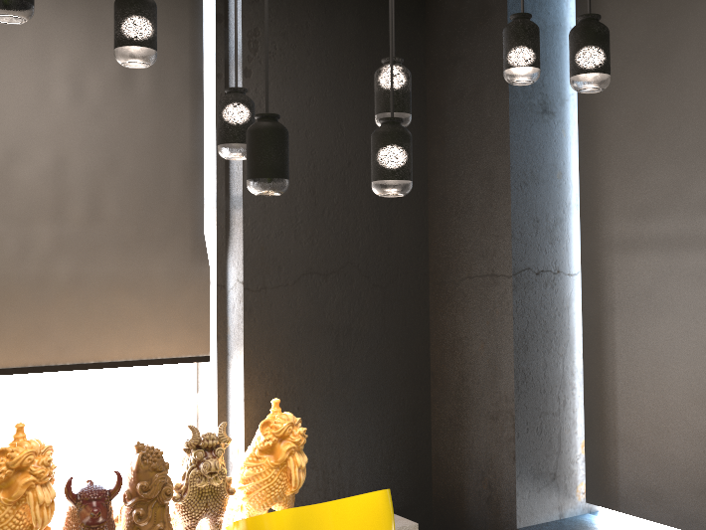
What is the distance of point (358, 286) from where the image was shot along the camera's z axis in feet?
15.1

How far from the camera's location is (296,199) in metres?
4.42

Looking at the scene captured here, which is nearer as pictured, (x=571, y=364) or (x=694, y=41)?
(x=694, y=41)

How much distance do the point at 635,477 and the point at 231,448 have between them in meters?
1.95

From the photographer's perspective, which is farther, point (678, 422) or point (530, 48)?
point (678, 422)

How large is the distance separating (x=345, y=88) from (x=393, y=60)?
172 centimetres

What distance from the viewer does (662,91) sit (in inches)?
157

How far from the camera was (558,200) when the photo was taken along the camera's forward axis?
4415mm

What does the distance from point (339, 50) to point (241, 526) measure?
250 centimetres

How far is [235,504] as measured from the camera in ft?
13.4

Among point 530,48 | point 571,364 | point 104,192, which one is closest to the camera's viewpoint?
point 530,48

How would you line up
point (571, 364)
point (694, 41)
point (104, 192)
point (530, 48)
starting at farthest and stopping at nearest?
point (571, 364)
point (104, 192)
point (694, 41)
point (530, 48)

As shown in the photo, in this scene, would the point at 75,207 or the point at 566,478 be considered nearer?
the point at 75,207

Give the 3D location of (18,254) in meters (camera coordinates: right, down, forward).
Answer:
(-1.49, -0.05, 3.94)

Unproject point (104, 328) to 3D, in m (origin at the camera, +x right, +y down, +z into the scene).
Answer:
(-1.16, 0.30, 4.13)

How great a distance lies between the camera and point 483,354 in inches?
175

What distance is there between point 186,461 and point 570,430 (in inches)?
75.6

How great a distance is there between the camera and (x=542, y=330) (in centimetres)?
434

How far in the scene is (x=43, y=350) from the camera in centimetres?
399

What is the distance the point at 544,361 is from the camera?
171 inches

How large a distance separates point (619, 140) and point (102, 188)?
2.48 m

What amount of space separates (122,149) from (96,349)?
947mm

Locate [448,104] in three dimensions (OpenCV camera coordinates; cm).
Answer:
(51, -86, 467)
